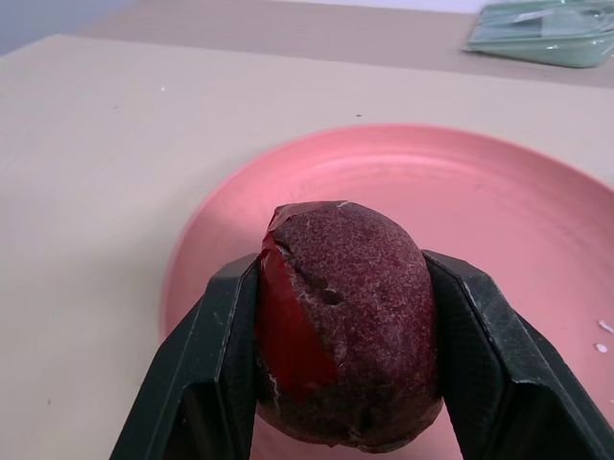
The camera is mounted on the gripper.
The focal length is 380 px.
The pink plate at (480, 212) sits eighteen centimetres from the camera.
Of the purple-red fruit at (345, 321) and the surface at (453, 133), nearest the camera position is the purple-red fruit at (345, 321).
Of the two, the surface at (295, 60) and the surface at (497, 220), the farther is the surface at (295, 60).
